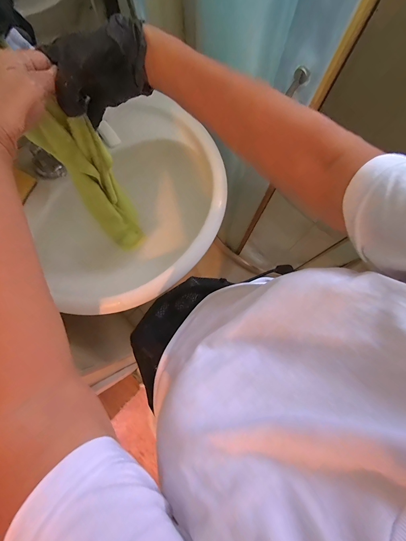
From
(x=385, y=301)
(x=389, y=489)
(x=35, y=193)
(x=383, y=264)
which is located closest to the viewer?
(x=389, y=489)

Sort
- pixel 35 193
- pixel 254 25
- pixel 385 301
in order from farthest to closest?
pixel 35 193 → pixel 254 25 → pixel 385 301

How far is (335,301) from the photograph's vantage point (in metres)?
0.199

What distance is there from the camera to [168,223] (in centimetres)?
71.3

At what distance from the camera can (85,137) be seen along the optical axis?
32.9cm

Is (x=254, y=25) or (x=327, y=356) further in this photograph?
(x=254, y=25)

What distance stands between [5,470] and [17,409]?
0.033 meters

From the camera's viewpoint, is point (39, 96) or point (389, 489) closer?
point (389, 489)

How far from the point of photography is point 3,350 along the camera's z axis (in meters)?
0.180

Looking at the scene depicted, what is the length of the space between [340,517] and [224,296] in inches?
9.45

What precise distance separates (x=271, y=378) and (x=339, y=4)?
0.467 meters

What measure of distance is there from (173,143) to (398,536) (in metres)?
0.693

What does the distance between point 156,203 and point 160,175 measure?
0.076m

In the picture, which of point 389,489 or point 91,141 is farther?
point 91,141

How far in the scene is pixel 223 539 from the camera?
131mm

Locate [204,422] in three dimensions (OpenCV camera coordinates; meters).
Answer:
(0.001, 0.109, 0.181)

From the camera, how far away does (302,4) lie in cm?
34.5

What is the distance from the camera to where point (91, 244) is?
2.067 feet

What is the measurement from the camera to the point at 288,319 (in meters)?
0.216

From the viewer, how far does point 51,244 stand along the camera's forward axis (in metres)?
0.577

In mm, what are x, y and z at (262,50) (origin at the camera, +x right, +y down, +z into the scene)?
(102, -376, 431)

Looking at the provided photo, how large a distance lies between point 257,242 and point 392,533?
1318 mm

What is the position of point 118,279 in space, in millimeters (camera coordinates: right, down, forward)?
(-222, 23, 664)
